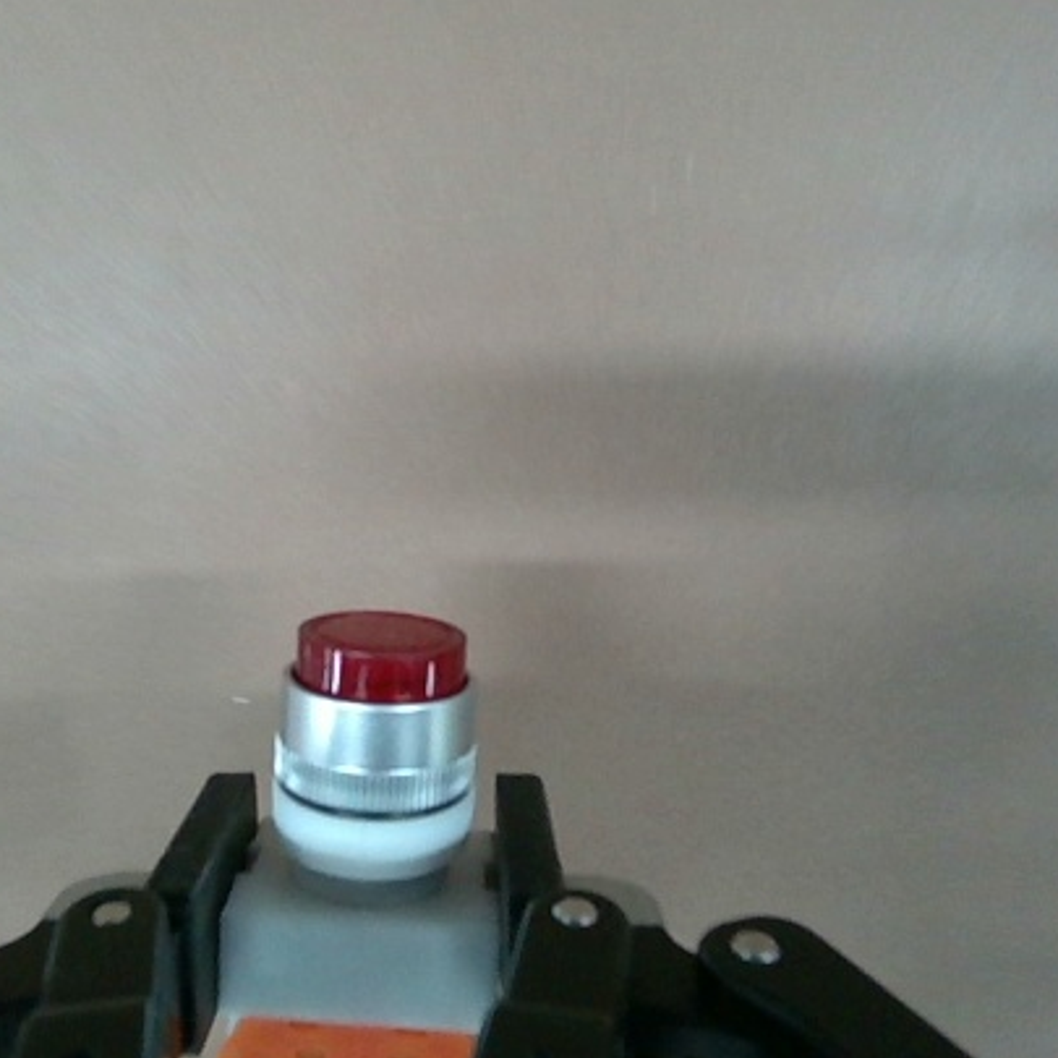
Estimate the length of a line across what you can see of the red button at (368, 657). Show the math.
Physical span ≈ 2.3 cm
Edges: (299, 657), (463, 657)
Span in pixels = 463 − 299 = 164 px
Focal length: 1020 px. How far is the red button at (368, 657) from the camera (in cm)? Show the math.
Depth = focal length × physical span ÷ span in pixels = 1020 × 2.3 ÷ 164 = 14.3 cm
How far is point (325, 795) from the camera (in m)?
0.137
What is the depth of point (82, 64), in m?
0.206
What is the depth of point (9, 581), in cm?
21.9
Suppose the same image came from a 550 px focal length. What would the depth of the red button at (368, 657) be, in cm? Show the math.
Depth = focal length × physical span ÷ span in pixels = 550 × 2.3 ÷ 164 = 7.7 cm
